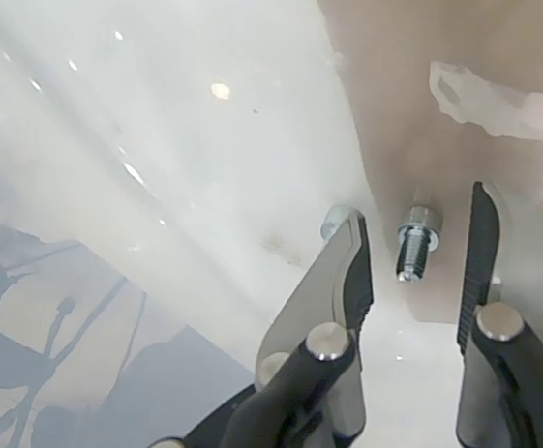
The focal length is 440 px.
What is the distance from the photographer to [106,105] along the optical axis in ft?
0.449

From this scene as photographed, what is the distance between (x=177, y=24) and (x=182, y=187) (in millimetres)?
54

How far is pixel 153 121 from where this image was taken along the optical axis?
0.439 feet

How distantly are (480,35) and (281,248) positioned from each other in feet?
0.322

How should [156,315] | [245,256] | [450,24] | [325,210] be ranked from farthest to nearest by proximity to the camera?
[156,315], [245,256], [325,210], [450,24]

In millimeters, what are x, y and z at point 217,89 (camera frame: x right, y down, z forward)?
(-12, -34, 117)

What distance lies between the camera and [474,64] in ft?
0.282

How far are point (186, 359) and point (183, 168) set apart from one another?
0.389ft

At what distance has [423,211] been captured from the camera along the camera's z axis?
0.397ft

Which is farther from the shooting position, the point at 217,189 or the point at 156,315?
the point at 156,315

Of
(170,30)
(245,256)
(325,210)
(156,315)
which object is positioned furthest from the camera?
(156,315)

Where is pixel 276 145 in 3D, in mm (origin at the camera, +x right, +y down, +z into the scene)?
(3, -22, 124)

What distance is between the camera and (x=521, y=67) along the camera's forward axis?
0.082m

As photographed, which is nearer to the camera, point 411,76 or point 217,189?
point 411,76

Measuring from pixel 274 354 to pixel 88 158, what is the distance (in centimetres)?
9.5

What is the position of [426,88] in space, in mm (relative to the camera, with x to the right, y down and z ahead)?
(36, -32, 95)

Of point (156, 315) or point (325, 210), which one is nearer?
point (325, 210)

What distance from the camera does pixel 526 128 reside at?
92 mm

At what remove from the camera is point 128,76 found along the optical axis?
0.126m

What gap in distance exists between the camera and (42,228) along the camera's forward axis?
0.610 feet

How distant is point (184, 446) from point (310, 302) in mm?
34

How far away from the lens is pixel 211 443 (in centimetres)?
8.1

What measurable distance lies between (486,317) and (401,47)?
0.199 feet
